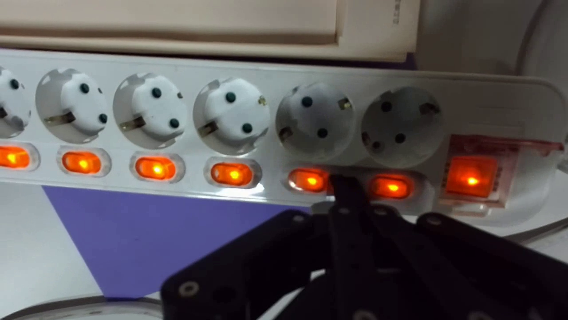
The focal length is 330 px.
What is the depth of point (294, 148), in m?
0.172
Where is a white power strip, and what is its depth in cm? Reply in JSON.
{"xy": [503, 107], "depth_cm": 15.2}
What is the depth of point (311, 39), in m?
0.183
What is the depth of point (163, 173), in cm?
17.6
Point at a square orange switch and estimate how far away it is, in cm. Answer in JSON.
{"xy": [472, 172], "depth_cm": 16.3}
